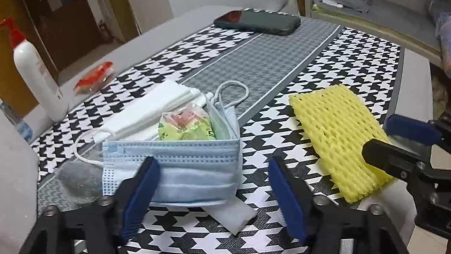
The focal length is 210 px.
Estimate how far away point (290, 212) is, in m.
0.077
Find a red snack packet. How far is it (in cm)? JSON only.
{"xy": [94, 78], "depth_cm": 30.5}
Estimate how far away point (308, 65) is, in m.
0.239
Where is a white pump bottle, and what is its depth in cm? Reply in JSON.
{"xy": [39, 77], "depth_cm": 22.9}
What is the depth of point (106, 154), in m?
0.116
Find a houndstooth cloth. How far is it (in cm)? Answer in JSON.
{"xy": [198, 247], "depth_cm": 11.5}
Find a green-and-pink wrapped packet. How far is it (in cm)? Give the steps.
Location: (187, 123)
Endpoints: (159, 122), (210, 121)
Span in pixels = √((210 - 159)² + (122 - 121)²) = 51 px
Real span ≈ 4.1 cm
Depth = focal length · real span / span in pixels = 210 · 4.1 / 51 = 16.9 cm
